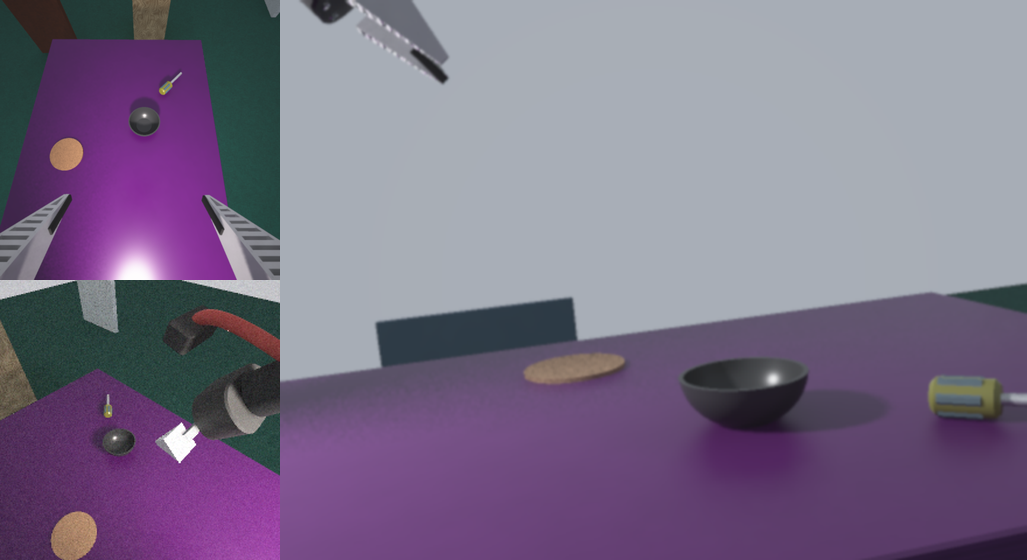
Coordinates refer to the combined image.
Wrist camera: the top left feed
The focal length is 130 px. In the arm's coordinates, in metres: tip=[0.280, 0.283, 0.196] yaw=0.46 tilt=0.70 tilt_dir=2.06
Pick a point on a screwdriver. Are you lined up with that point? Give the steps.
Screwdriver: pixel (168, 85)
Where the gripper would land if lowered vertically: (139, 185)
Error right in the picture ~ 0.083 m
Error up in the picture ~ 0.283 m
Picture right, in the arm's axes = (cos(yaw), sin(yaw)) = (cos(0.46), sin(0.46)) = (0.896, 0.444)
Picture up, in the arm's axes = (-sin(yaw), cos(yaw)) = (-0.444, 0.896)
Move = error right * picture right + error up * picture up = 0.083 * (0.896, 0.444) + 0.283 * (-0.444, 0.896) = (-0.051, 0.290) m
Target = tip + move = (0.280, 0.283) + (-0.051, 0.290) = (0.229, 0.573) m
Length of the move = sqrt((-0.051)**2 + 0.290**2) = 0.294 m
Lined up (within 0.02 m)? 0.294 >= 0.02, so no
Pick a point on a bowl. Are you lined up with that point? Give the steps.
Bowl: pixel (143, 121)
Where the gripper would land if lowered vertically: (139, 185)
Error right in the picture ~ 0.012 m
Error up in the picture ~ 0.176 m
Picture right, in the arm's axes = (cos(yaw), sin(yaw)) = (cos(0.46), sin(0.46)) = (0.896, 0.444)
Picture up, in the arm's axes = (-sin(yaw), cos(yaw)) = (-0.444, 0.896)
Move = error right * picture right + error up * picture up = 0.012 * (0.896, 0.444) + 0.176 * (-0.444, 0.896) = (-0.067, 0.163) m
Target = tip + move = (0.280, 0.283) + (-0.067, 0.163) = (0.213, 0.446) m
Length of the move = sqrt((-0.067)**2 + 0.163**2) = 0.176 m
Lined up (within 0.02 m)? 0.176 >= 0.02, so no
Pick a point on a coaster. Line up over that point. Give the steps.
Coaster: pixel (66, 154)
Where the gripper would land if lowered vertically: (139, 185)
Error right in the picture ~ -0.198 m
Error up in the picture ~ 0.079 m
Picture right, in the arm's axes = (cos(yaw), sin(yaw)) = (cos(0.46), sin(0.46)) = (0.896, 0.444)
Picture up, in the arm's axes = (-sin(yaw), cos(yaw)) = (-0.444, 0.896)
Move = error right * picture right + error up * picture up = -0.198 * (0.896, 0.444) + 0.079 * (-0.444, 0.896) = (-0.212, -0.017) m
Target = tip + move = (0.280, 0.283) + (-0.212, -0.017) = (0.068, 0.266) m
Length of the move = sqrt((-0.212)**2 + (-0.017)**2) = 0.213 m
Lined up before moving (within 0.02 m)? 0.213 >= 0.02, so no
